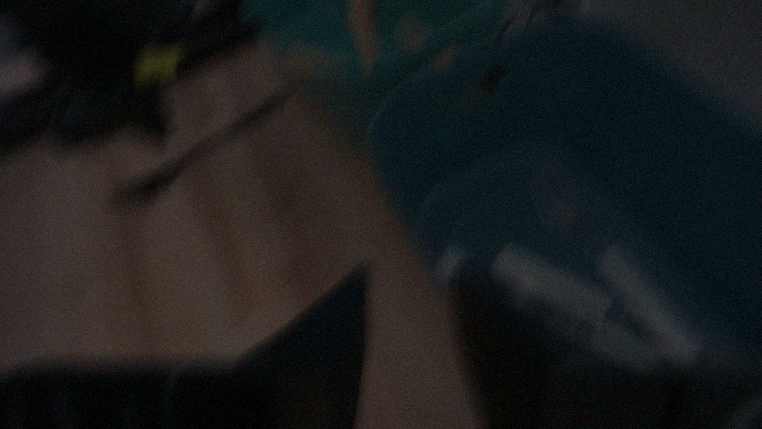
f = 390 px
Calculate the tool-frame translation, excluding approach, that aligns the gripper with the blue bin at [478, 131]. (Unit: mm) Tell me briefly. Jog 71 millimeters to the right and 10 millimeters up.
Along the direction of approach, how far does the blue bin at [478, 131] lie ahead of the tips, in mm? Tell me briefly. 223 millimeters along the approach axis.
